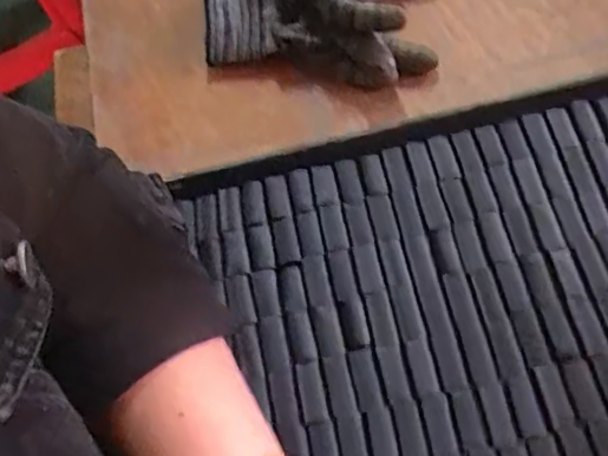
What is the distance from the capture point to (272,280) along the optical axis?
39.5 cm

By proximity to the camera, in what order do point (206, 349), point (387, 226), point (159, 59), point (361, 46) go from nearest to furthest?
1. point (206, 349)
2. point (387, 226)
3. point (361, 46)
4. point (159, 59)

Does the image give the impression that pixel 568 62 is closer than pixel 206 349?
No

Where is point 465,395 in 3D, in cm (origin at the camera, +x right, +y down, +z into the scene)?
(8.3, 8.6, 34.3)

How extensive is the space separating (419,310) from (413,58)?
0.630 ft

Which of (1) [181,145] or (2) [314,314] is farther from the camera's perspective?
(1) [181,145]

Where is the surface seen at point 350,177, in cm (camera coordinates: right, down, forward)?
(2.9, -3.1, 42.4)

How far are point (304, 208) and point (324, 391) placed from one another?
118 millimetres

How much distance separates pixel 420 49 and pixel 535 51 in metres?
0.084

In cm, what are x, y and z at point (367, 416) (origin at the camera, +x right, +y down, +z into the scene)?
(3.3, 9.7, 34.7)

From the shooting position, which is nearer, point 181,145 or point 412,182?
point 412,182

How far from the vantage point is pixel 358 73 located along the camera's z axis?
1.538 feet

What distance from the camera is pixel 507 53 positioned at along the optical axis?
47.7 centimetres

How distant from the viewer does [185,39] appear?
519 millimetres

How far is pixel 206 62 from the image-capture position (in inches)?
19.77

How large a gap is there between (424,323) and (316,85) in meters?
0.199

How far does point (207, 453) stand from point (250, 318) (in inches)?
4.39

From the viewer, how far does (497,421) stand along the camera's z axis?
0.335 meters

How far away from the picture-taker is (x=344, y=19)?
18.13 inches

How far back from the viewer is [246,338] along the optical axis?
14.94 inches

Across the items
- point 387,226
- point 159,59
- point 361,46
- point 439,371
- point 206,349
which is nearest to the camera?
point 206,349

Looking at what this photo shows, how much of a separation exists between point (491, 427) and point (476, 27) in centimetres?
28.4

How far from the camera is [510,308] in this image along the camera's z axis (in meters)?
0.365
